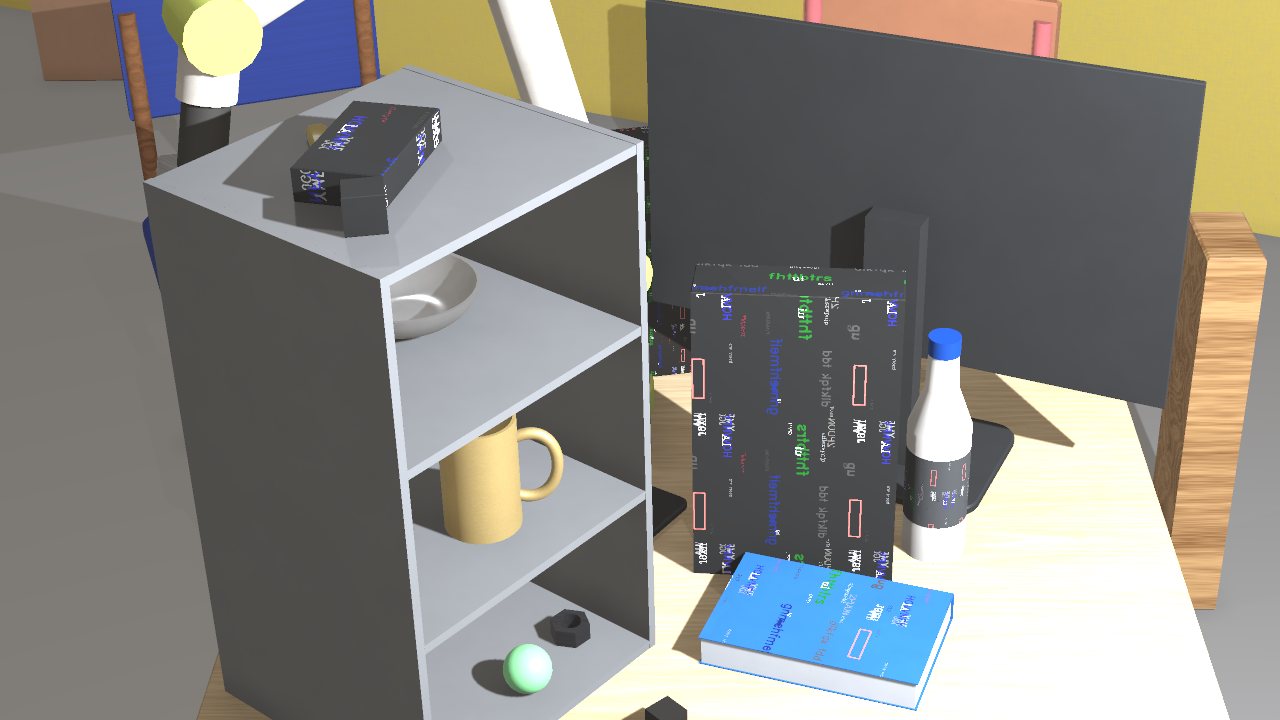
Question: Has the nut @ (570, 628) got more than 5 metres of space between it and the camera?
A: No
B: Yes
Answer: A

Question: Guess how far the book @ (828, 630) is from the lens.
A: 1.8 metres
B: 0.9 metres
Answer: A

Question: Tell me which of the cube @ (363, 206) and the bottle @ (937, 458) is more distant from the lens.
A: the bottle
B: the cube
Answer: A

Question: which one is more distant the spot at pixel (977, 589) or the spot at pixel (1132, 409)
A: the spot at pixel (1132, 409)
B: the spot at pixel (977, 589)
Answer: A

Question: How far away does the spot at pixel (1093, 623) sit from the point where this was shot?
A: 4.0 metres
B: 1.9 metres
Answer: B

